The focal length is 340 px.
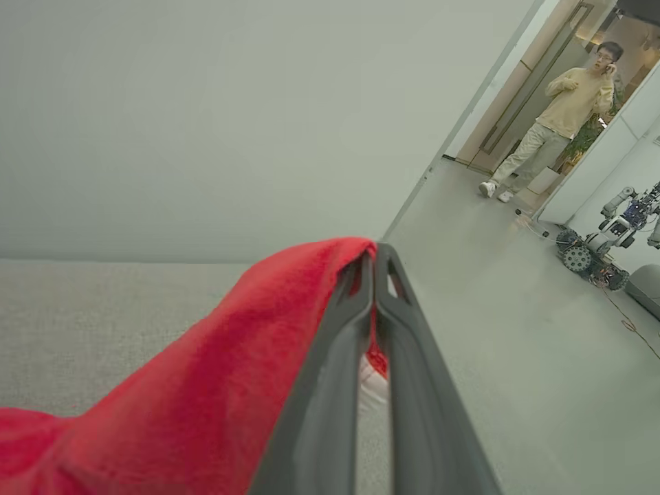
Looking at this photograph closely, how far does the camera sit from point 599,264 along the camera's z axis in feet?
6.852

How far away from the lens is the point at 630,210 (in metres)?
2.192

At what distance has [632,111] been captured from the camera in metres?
2.158

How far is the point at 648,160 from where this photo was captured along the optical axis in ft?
7.586

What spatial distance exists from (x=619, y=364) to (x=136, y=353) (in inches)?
75.07

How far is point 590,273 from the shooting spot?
2.124 metres

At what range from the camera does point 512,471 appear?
1.222 feet

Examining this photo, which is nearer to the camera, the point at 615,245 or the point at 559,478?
the point at 559,478

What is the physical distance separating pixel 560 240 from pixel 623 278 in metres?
0.464

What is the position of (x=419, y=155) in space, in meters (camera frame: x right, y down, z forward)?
(0.197, -0.205, 0.713)

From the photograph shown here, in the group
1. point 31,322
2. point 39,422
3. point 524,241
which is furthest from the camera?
point 524,241

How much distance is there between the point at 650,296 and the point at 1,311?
10.329ft

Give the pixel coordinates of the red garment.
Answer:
(223, 386)

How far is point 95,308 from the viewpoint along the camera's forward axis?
1.027 feet

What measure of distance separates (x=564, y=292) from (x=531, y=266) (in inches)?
9.02

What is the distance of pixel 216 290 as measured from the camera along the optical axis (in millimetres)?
394

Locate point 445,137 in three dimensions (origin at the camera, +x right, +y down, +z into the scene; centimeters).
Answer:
(25.7, -24.9, 71.9)
